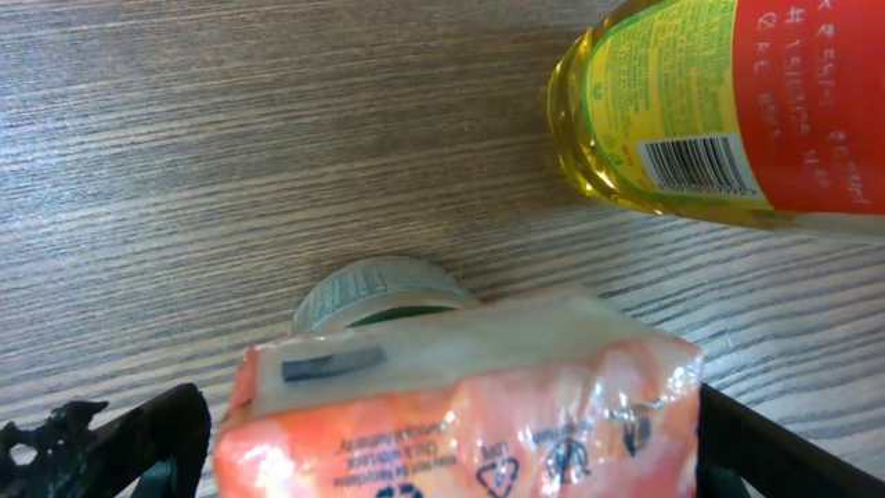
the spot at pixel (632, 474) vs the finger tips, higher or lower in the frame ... lower
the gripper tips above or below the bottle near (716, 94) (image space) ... below
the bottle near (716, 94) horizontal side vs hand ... right
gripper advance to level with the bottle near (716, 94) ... 2.3 cm
